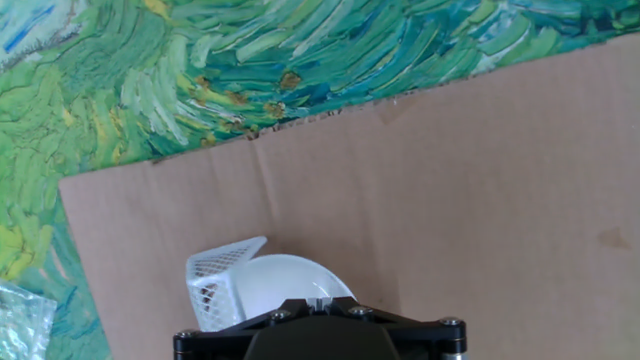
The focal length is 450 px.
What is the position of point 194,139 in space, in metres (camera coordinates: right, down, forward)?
(-0.087, -0.032, 0.303)

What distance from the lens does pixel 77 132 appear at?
12.64 inches

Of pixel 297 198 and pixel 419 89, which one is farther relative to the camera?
pixel 297 198

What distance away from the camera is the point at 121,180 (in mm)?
310

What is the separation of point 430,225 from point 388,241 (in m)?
0.028

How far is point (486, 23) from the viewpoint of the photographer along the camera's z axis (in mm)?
253

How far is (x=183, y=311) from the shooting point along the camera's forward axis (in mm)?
322

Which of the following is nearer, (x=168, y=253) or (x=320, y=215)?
(x=320, y=215)

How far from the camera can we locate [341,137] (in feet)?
0.912

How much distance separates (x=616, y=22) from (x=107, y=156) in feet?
1.068

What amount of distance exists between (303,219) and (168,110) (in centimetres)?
11.6

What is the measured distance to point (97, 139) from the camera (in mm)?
318

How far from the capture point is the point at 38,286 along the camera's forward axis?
1.159 ft

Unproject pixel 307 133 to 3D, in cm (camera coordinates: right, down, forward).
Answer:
(-1.1, -3.3, 28.2)

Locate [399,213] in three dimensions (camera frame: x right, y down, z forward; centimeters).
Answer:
(4.6, 1.6, 27.8)

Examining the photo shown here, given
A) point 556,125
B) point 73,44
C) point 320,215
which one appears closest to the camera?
point 556,125

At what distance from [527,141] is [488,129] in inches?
0.87

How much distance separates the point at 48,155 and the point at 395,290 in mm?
265

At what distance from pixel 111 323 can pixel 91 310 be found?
2.4 centimetres

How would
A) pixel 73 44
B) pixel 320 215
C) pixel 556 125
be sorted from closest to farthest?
1. pixel 556 125
2. pixel 320 215
3. pixel 73 44

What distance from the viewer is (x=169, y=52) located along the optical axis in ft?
0.970

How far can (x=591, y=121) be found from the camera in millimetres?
247
